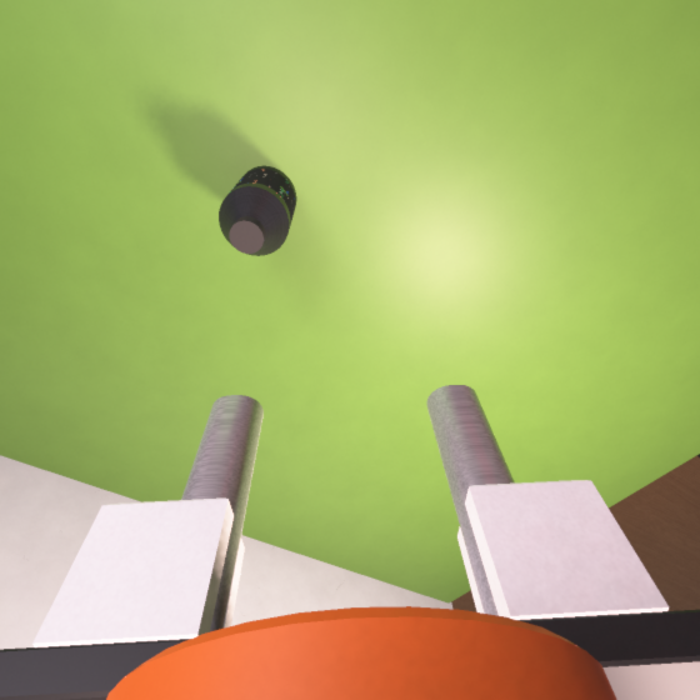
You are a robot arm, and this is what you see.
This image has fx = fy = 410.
Prompt: So how far away from us is the bottle seen at <259, 211> in this picture in millimeters?
Response: 374 mm

Prompt: Which is the far one, pixel <30, 424> or pixel <544, 168>?
Response: pixel <30, 424>

Prompt: What depth does the camera see pixel <23, 121> at in millimeters?
Response: 427 mm

Prompt: Tell me whether pixel <626, 184> is closer to the camera than pixel <436, 459>.
Response: yep

Prompt: What distance is there between pixel <78, 124> and the bottle seen at <259, 211> in millimeters?
Response: 237 mm

Prompt: How distant is pixel <23, 121> from pixel <30, 424> in millimeters?
Response: 468 mm

